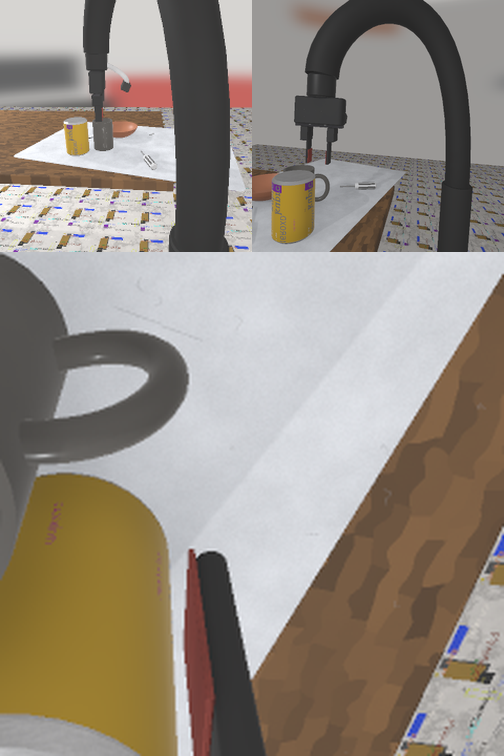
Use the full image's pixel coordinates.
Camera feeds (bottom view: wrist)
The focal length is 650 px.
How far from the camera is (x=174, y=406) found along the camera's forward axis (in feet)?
0.469

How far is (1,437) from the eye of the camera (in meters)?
0.119

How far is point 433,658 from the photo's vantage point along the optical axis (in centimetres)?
30.0

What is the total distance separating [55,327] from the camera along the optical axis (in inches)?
7.15

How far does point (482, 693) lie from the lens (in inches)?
66.31

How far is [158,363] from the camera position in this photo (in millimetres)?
153

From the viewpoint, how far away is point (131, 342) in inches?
6.71
